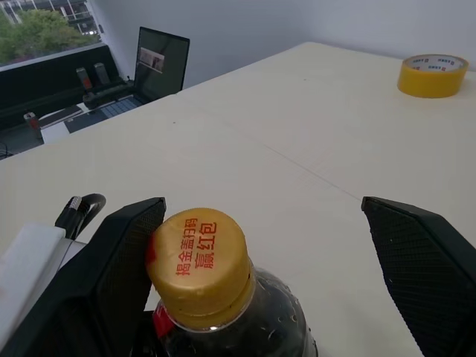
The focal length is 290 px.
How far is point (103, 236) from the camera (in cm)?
6.9
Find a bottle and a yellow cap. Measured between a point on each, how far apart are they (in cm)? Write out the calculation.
Bottle: at (222, 308), depth ≈ 7.9 cm
Yellow cap: at (197, 260), depth ≈ 7.9 cm
Difference across the image ≈ 1.5 cm
Depth difference = 7.9 - 7.9 = 0.0 cm
Total distance = √(difference across the image² + depth difference²) = √(1.5² + 0.0²) = 1.5 cm
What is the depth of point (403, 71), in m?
0.475
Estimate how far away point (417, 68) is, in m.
0.481
